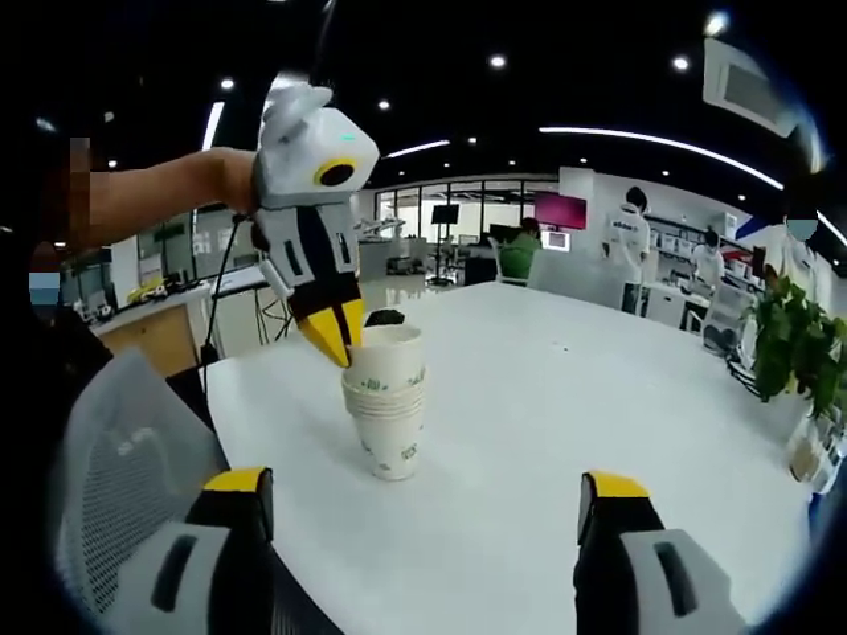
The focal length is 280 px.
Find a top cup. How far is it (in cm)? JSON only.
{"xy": [387, 364], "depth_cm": 20.2}
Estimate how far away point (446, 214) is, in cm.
421.0
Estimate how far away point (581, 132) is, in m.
2.412
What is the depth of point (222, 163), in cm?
15.5
